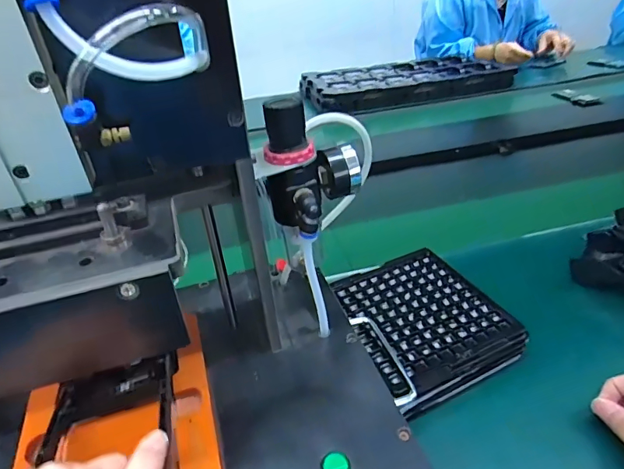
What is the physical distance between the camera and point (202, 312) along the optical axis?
382 millimetres

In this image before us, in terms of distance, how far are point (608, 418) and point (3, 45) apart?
0.48 meters

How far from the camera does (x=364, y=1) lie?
2.45m

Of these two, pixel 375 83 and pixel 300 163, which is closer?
pixel 300 163

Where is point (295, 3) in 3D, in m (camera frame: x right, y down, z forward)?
(-0.097, -1.338, 2.561)

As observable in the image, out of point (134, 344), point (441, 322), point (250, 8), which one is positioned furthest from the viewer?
point (250, 8)

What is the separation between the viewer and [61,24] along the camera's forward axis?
7.07 inches

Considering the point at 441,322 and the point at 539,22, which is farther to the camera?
the point at 539,22

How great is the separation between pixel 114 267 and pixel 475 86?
1.23 meters

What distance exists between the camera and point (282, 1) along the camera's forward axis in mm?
2569

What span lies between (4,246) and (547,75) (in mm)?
1674

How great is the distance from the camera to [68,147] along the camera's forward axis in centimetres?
20.5

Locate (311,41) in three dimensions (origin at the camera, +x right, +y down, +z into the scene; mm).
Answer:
(-2, -1176, 2696)

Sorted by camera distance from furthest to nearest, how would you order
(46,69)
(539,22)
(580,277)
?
(539,22) → (580,277) → (46,69)

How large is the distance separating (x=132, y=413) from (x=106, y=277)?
0.488 ft

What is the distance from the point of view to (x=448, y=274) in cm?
51.3

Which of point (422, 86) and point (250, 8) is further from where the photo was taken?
point (250, 8)

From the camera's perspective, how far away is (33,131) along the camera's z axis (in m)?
0.20

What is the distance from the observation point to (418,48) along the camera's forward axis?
5.650 ft

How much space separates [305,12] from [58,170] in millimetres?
2695

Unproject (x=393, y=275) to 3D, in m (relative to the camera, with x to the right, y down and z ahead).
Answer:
(0.095, 0.048, 0.517)

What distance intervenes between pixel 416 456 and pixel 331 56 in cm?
273.4

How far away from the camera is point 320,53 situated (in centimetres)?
272.6
